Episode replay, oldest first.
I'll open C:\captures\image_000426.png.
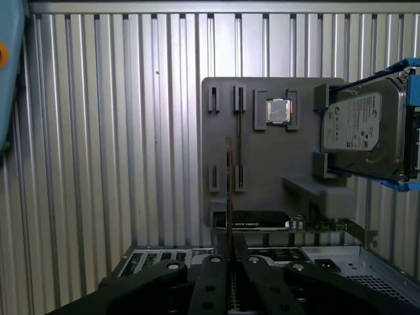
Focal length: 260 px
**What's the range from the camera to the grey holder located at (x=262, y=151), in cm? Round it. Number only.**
37

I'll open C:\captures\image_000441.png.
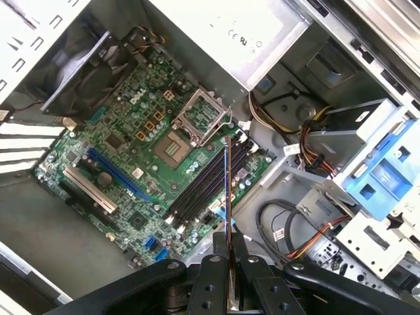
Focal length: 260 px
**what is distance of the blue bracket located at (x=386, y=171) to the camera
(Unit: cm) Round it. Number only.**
22

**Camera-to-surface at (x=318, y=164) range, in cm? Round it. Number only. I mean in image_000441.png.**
34

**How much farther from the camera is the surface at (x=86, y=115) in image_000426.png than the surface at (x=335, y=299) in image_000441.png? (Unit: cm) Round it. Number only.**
28

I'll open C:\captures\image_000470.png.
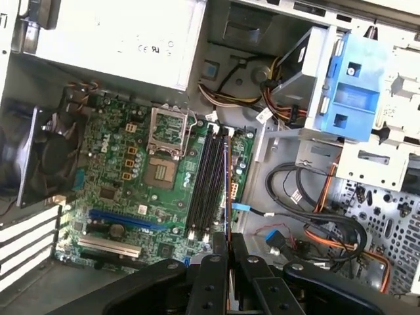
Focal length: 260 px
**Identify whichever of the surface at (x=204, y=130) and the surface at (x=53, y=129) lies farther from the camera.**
surface at (x=204, y=130)

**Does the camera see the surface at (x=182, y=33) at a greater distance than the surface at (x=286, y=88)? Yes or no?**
no

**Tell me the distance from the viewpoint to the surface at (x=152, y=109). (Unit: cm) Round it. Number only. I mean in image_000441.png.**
36

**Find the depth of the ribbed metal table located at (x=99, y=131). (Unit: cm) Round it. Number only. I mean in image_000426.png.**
37

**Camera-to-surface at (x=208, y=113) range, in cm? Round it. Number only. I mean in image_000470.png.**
37

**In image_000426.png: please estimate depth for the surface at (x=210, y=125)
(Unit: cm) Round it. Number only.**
37

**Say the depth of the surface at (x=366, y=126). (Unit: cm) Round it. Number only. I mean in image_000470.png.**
21

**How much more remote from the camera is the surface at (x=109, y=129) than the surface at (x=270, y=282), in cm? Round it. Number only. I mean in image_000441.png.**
27

